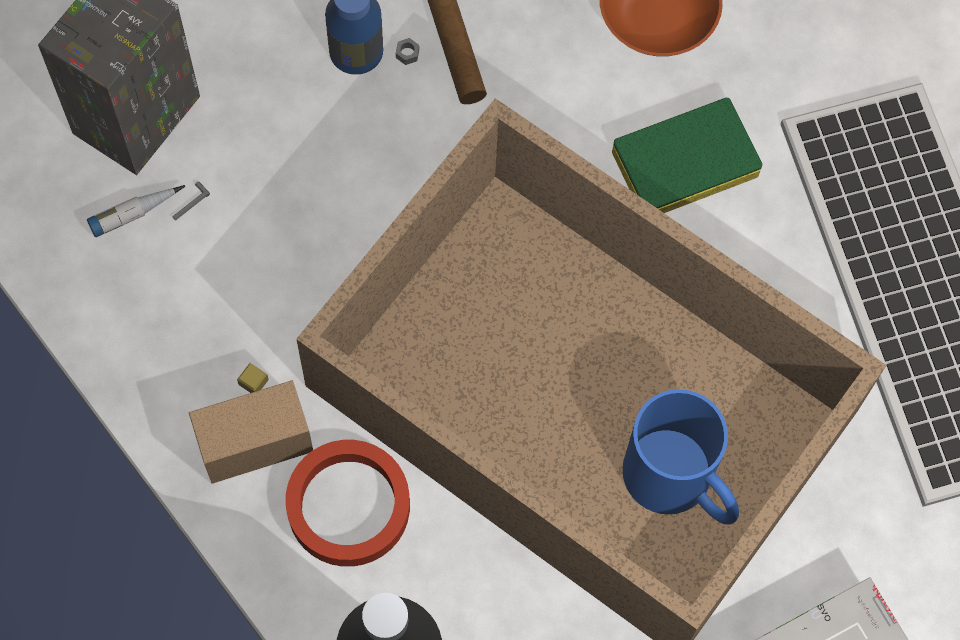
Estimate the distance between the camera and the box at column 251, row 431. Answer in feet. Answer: It's about 5.5 feet away.
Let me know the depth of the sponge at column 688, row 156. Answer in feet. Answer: It's about 5.9 feet away.
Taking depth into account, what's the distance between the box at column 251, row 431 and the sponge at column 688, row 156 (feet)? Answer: It comes to 1.5 feet.
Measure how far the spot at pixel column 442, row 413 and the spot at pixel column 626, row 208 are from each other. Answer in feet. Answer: That's roughly 0.8 feet.
